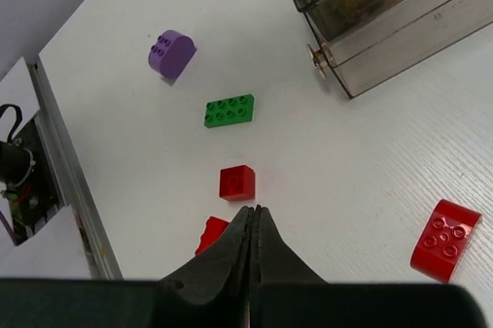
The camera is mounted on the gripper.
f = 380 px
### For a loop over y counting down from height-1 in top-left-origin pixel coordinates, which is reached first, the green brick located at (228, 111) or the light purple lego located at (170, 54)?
the green brick

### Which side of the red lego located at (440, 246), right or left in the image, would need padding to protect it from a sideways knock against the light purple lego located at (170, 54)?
left

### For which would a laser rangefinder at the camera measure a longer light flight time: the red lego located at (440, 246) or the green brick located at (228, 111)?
the green brick

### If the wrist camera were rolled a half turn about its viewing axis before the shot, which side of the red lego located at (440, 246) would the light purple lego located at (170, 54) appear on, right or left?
right

